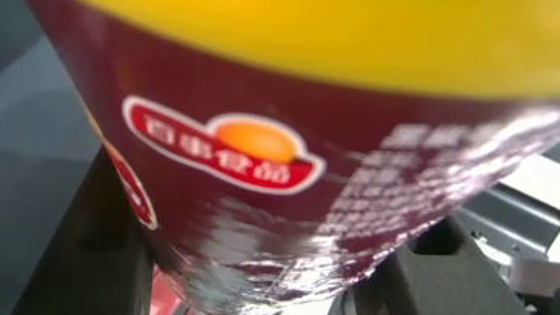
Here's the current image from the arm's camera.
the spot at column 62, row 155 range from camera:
0.246m.
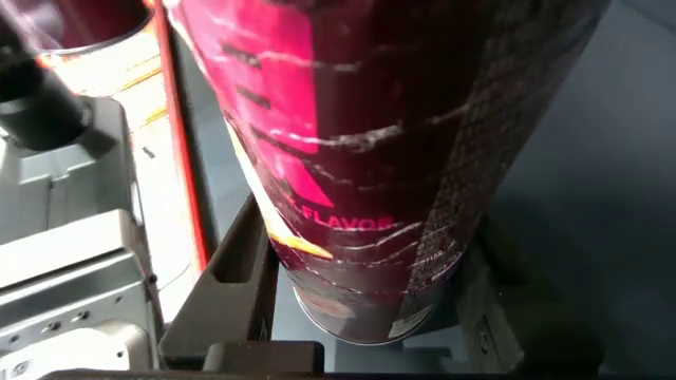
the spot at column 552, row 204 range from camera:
0.170m.
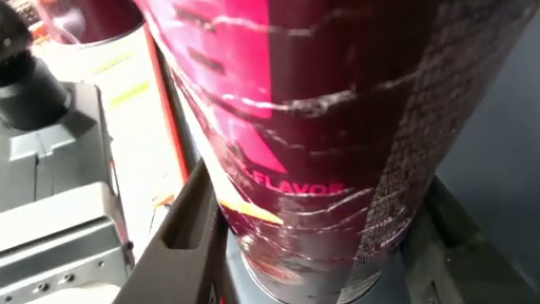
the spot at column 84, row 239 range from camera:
0.370m.
